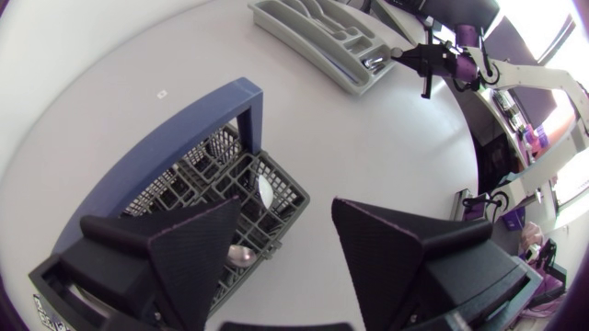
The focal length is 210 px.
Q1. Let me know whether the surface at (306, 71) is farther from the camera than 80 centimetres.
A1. no

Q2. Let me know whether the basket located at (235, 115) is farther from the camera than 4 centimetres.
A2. yes

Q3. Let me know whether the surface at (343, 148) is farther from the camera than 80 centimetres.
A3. no

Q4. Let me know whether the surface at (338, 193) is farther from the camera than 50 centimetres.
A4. no

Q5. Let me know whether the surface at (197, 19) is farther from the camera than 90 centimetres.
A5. no

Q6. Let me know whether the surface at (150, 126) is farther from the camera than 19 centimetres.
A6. yes

